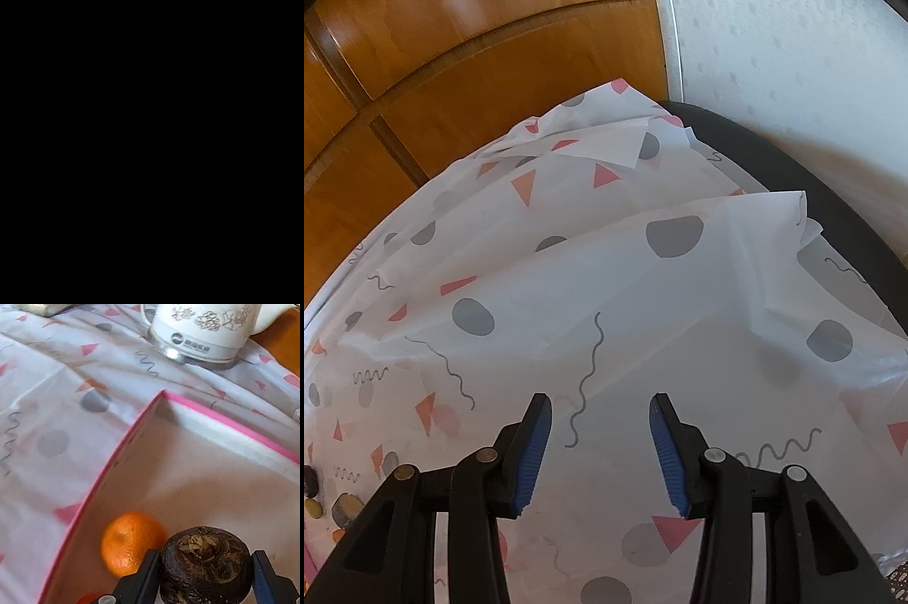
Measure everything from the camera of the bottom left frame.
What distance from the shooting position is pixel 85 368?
262 mm

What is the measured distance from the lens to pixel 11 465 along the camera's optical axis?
0.173m

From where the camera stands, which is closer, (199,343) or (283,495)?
(283,495)

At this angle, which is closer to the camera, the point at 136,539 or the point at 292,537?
the point at 136,539

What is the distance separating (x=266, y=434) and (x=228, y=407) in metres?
0.053

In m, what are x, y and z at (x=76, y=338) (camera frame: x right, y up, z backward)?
(-0.112, 0.166, -0.306)

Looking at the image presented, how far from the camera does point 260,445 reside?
21.9 centimetres

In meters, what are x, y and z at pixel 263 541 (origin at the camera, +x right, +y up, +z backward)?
(0.095, -0.073, -0.175)

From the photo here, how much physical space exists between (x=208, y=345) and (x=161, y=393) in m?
0.145

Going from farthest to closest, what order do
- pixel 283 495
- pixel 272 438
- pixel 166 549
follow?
pixel 272 438
pixel 283 495
pixel 166 549

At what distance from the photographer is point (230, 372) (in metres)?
0.349

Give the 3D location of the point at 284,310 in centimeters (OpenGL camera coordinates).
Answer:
(17.8, 22.5, -26.9)

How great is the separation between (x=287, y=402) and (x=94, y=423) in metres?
0.308

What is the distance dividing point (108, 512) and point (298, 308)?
16.94 inches

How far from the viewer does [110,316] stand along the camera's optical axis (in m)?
0.377

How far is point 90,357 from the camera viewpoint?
0.283 metres

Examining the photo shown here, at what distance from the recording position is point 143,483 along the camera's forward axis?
18.6cm

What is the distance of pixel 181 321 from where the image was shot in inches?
11.39

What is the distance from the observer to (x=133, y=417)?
23.1 cm

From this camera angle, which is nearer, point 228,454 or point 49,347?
point 228,454

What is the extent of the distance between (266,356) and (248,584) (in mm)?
407

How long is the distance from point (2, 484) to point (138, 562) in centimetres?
12.4

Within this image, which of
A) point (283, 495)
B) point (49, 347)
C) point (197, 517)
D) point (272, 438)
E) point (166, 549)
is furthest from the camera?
point (49, 347)
